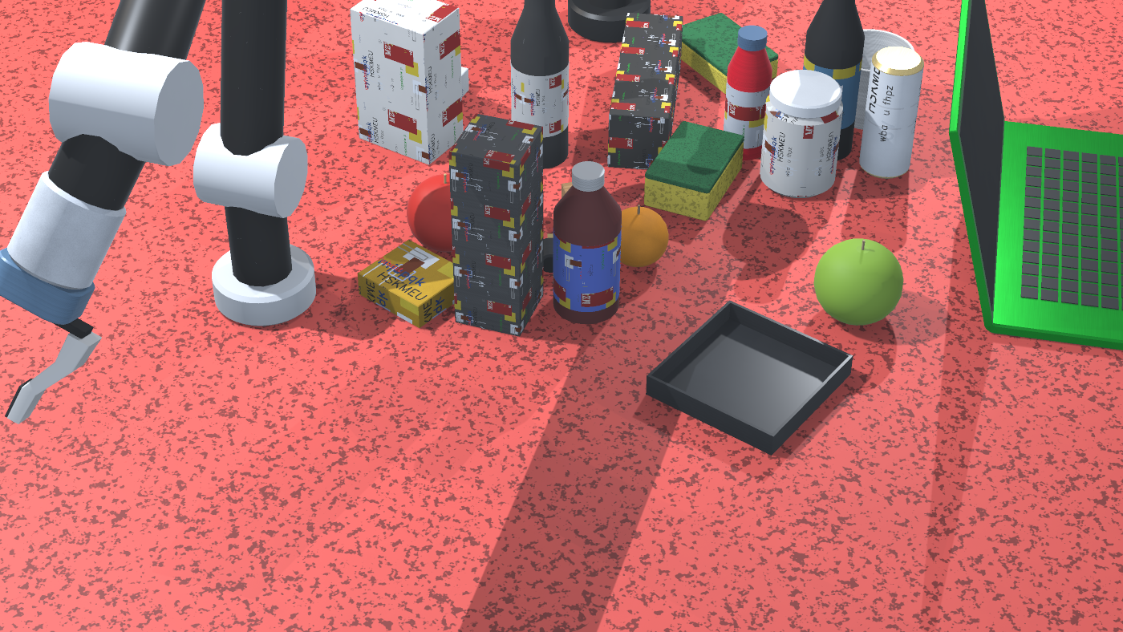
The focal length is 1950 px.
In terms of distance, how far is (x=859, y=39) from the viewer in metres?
1.992

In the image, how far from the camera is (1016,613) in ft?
5.166

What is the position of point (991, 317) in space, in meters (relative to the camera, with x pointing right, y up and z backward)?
(0.406, -0.001, -1.840)

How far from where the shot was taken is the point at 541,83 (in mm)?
1993

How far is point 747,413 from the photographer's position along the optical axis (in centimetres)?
175.7

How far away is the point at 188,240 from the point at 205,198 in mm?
181

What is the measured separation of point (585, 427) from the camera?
174.5cm

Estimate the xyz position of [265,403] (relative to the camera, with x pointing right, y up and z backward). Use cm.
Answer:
(-26.8, -7.9, -176.9)

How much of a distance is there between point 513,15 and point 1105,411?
88.8cm

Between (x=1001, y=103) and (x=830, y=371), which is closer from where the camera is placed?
(x=830, y=371)

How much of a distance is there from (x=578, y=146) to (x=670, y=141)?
115mm

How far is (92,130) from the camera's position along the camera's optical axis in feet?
4.393

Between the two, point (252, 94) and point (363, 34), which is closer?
point (252, 94)

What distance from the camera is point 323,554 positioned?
1622mm

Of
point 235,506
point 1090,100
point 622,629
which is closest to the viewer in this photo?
point 622,629

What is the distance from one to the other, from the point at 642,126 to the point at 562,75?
0.328ft

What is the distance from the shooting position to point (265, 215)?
1.797 metres
